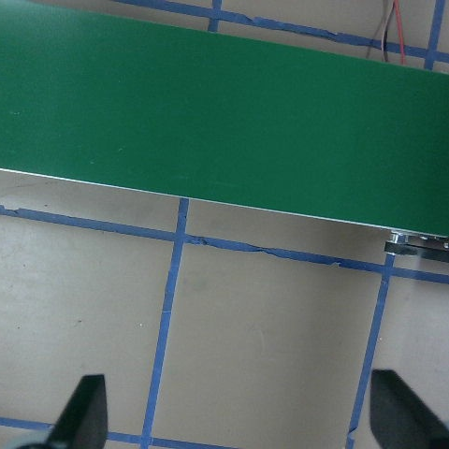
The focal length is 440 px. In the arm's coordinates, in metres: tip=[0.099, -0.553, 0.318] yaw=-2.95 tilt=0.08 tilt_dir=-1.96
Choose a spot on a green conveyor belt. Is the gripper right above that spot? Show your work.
Green conveyor belt: pixel (17, 84)
Spot straight below the gripper: (202, 264)
Gap right in the image: about -0.164 m
Gap up in the image: about 0.178 m
Image right, in the arm's axes = (cos(yaw), sin(yaw)) = (cos(-2.95), sin(-2.95)) = (-0.982, -0.190)
Image up, in the arm's axes = (-sin(yaw), cos(yaw)) = (0.190, -0.982)
Move = gap right * image right + gap up * image up = -0.164 * (-0.982, -0.190) + 0.178 * (0.190, -0.982) = (0.195, -0.144) m
New position = tip + move = (0.099, -0.553) + (0.195, -0.144) = (0.294, -0.697) m
Length of the move = sqrt(0.195^2 + (-0.144)^2) = 0.242 m
Lined up (within 0.02 m)? 0.242 >= 0.02, so no
